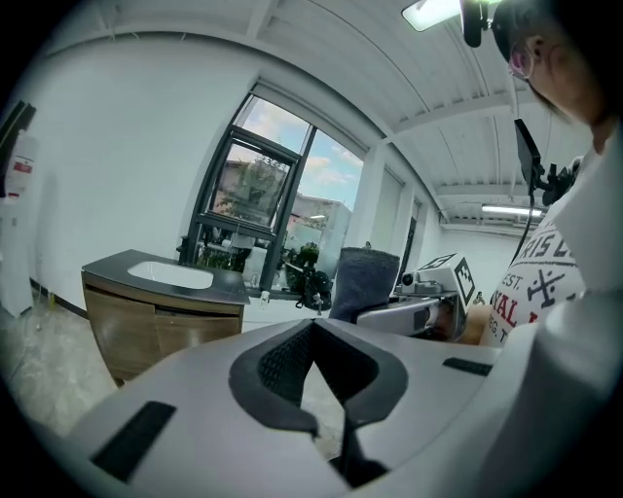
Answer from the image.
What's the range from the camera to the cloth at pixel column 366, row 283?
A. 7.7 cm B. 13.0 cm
B
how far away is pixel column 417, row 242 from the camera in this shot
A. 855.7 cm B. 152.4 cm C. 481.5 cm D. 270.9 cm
D
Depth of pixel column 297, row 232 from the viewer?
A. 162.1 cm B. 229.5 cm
A
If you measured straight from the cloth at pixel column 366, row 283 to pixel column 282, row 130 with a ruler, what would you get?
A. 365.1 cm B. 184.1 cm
B
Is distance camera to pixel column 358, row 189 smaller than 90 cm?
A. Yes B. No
B
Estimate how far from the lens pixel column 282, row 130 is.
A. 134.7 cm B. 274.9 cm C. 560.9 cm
A
